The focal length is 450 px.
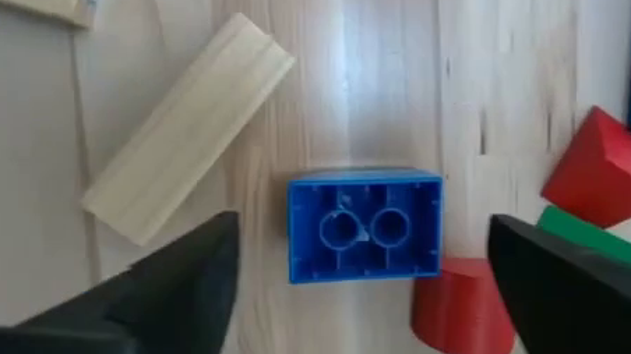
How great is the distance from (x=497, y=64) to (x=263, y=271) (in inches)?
4.40

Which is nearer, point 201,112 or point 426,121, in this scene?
point 201,112

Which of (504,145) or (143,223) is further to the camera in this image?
(504,145)

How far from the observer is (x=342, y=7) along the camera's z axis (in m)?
0.150

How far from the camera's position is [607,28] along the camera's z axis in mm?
162

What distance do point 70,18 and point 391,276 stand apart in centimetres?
12.1

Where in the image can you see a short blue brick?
(365, 225)

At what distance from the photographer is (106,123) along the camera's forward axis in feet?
0.487

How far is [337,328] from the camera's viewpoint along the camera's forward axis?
169 millimetres

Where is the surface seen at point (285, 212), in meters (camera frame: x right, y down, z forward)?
(-0.010, 0.012, 0.160)

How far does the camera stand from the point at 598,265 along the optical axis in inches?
2.99

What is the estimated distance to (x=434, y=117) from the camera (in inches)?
6.30

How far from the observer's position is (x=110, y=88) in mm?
147

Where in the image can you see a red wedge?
(602,170)

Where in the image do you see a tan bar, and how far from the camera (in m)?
(186, 128), 0.138 m

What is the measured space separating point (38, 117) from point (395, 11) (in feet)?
0.404

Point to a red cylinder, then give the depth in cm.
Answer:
(462,307), 15.3 cm

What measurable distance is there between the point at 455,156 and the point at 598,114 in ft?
0.182

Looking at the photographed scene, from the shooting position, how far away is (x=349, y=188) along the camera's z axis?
138mm

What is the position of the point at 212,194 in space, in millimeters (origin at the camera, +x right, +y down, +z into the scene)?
(-35, 6, 156)
